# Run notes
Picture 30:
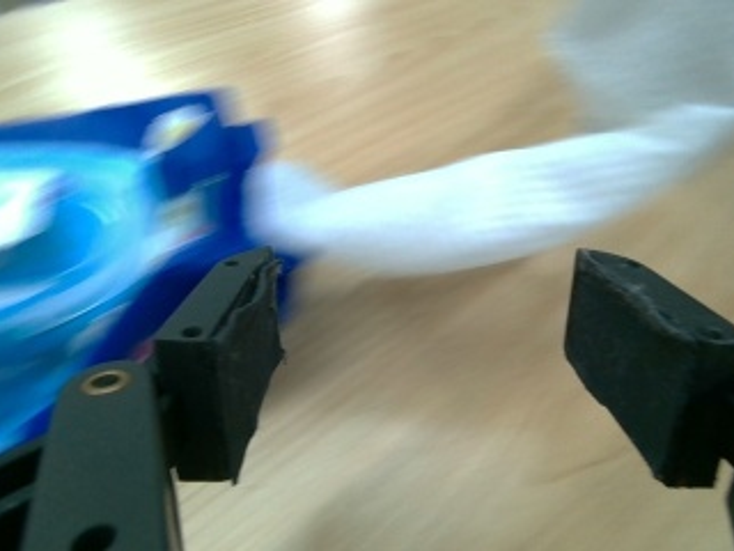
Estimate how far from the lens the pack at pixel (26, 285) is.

13.7 cm

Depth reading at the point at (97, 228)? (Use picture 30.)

15.3 cm

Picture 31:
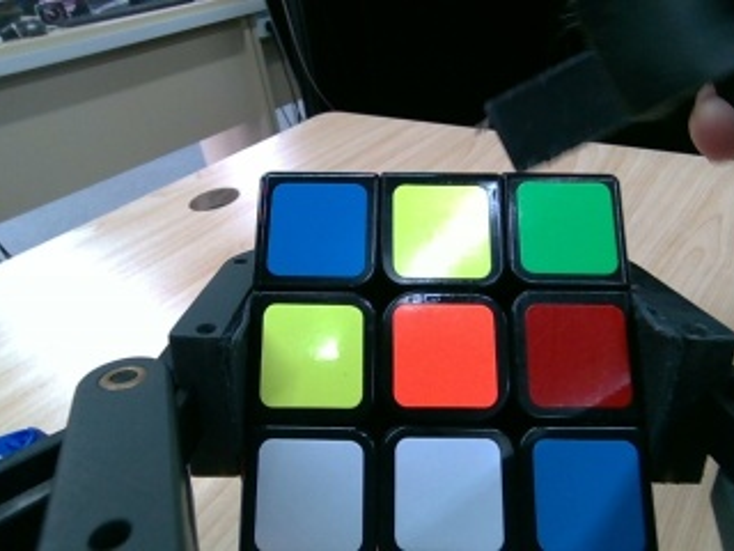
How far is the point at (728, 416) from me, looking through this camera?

6.7 cm

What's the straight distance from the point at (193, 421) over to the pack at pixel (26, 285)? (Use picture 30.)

9.7 cm

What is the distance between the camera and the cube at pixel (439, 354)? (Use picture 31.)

7.9 cm

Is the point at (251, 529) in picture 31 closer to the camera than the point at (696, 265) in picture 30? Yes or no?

Yes

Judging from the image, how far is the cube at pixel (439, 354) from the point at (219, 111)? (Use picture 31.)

186.7 cm

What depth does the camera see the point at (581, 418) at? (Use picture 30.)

15.0 cm

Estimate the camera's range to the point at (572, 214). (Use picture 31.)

8.5 cm

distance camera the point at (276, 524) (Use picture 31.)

7.5 cm

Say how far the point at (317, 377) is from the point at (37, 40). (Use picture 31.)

163.2 cm

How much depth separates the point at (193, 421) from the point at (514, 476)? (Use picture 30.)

6.8 cm

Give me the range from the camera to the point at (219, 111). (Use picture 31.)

176.7 cm

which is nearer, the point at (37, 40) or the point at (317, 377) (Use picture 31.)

The point at (317, 377)

